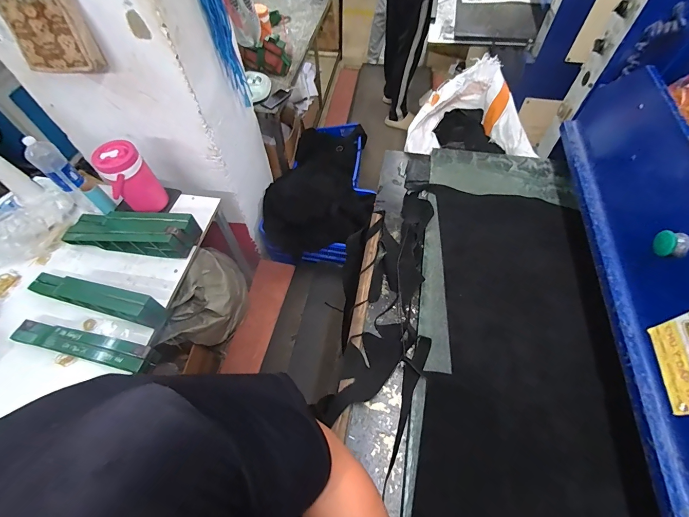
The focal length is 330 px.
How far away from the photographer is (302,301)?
1.717m

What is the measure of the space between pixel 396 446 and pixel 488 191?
65.9 cm

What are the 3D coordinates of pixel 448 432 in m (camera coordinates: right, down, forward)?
(0.185, 0.310, 0.581)

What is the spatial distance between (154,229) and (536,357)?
121.7cm

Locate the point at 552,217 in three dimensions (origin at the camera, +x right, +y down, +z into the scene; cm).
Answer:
(49.8, -9.9, 78.1)

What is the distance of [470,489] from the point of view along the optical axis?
0.539 m

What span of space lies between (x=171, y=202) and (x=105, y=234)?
0.262 metres

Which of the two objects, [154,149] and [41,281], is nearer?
[41,281]

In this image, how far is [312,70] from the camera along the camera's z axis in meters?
2.451

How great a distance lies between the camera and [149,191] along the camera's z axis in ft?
3.893

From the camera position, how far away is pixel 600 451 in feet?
1.753

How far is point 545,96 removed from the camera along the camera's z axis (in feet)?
4.615

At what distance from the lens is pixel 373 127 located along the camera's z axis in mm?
2469

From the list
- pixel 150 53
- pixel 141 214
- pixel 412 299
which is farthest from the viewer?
pixel 141 214

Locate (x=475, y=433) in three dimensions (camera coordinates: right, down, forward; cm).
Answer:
(23.2, 31.0, 58.0)

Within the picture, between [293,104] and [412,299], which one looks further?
[293,104]

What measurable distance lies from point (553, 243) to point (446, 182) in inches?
12.20

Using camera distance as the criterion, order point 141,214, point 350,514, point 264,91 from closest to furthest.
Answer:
point 350,514, point 141,214, point 264,91

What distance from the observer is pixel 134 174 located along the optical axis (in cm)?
111.6

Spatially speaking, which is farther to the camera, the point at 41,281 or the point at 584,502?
the point at 41,281

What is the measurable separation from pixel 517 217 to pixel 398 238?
291 mm

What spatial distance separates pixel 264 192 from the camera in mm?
1898

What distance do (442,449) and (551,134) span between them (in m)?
0.916
